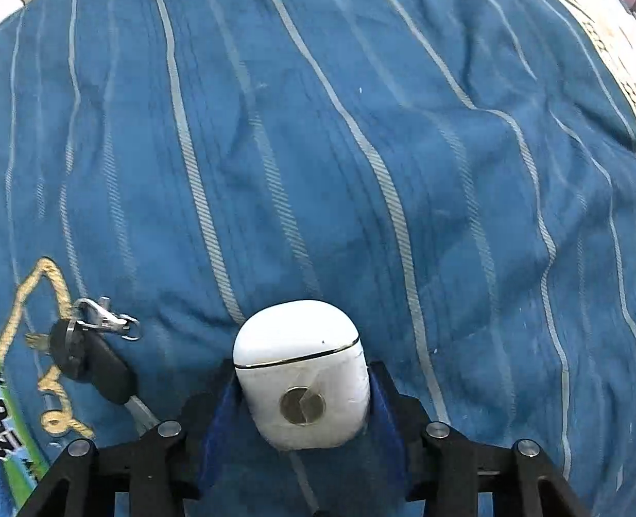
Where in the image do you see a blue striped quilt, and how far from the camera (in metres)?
[356,142], 0.130 metres

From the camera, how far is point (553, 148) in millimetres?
141

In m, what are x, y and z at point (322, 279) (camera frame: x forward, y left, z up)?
(0.129, -0.002, -0.009)

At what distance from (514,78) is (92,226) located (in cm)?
26.3

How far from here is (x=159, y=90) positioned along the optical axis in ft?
0.48

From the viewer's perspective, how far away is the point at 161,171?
0.14 meters

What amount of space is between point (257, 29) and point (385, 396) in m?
0.20

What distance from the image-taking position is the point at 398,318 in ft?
0.43

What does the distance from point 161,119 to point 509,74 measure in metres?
0.21

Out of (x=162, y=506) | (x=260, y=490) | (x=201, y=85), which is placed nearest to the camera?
(x=162, y=506)

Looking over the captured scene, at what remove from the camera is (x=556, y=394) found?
0.424 ft

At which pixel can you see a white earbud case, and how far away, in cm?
[302,375], 9.8 cm

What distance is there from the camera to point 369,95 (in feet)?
0.48

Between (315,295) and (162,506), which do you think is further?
(315,295)

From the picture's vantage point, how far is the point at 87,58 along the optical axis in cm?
15.1

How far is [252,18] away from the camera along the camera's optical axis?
156 millimetres

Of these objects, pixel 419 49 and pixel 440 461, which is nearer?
pixel 440 461

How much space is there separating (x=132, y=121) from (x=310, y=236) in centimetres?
12.3

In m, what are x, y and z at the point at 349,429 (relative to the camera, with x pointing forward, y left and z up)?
(0.099, -0.012, -0.059)
